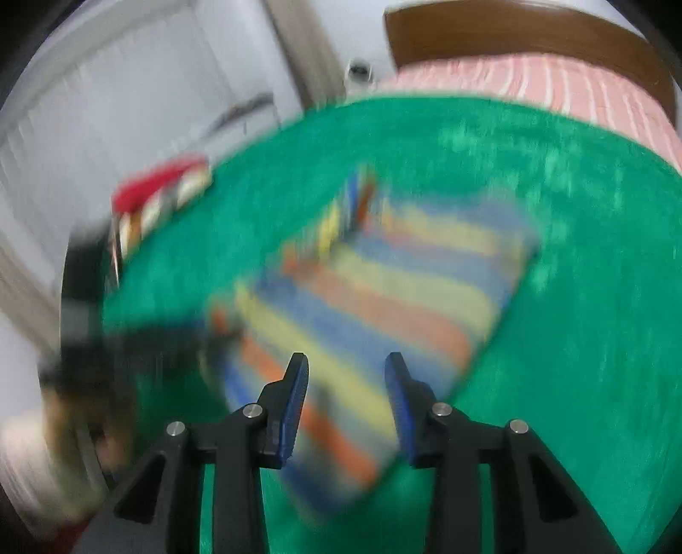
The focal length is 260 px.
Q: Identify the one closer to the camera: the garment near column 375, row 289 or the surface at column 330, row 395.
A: The surface at column 330, row 395
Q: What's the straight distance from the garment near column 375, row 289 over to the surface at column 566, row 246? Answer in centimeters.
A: Roughly 18.8 cm
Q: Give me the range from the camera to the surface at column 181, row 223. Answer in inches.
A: Roughly 18.5 in
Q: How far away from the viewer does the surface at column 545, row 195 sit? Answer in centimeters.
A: Roughly 22.5 cm
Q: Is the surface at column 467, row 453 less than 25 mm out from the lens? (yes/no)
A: No
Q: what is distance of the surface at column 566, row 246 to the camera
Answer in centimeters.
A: Roughly 17.5 cm
